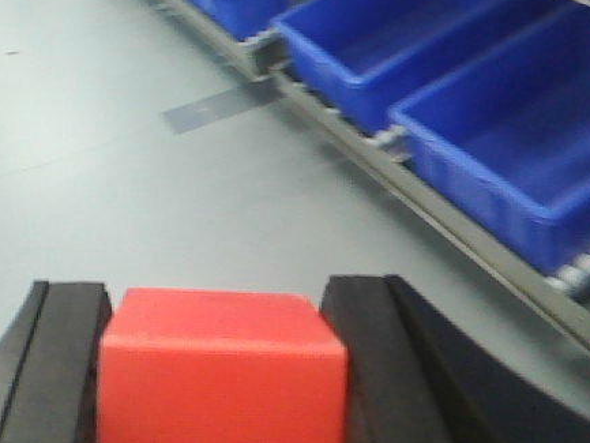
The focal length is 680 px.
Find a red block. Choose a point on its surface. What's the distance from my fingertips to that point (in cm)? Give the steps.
Where the fingertips would meet: at (216, 311), depth: about 12.0 cm
Red block: at (222, 383), depth: about 8.9 cm
Ahead = object depth - fingertip depth = 8.9 - 12.0 = -3.1 cm
Right of the fingertips: about 0.1 cm
Down from the fingertips: about 0.2 cm
Total distance = sqrt(ahead^2 + right^2 + down^2) = sqrt((-3.1)^2 + 0.1^2 + 0.2^2) = 3.1 cm
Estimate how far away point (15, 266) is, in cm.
153.1
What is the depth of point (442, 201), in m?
1.107
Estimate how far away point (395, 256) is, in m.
1.622
